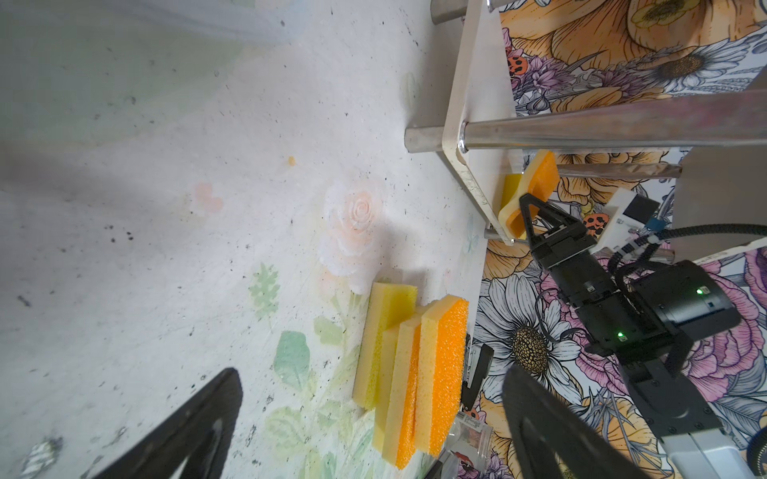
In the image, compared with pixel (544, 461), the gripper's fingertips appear higher.
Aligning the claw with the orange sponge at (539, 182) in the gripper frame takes 24 cm to the right and 3 cm down.
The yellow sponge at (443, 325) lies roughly 14 cm from the fingertips.
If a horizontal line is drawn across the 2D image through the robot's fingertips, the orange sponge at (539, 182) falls above it.
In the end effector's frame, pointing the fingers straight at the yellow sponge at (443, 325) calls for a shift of 6 cm to the right and 8 cm down.
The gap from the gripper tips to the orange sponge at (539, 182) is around 41 cm.
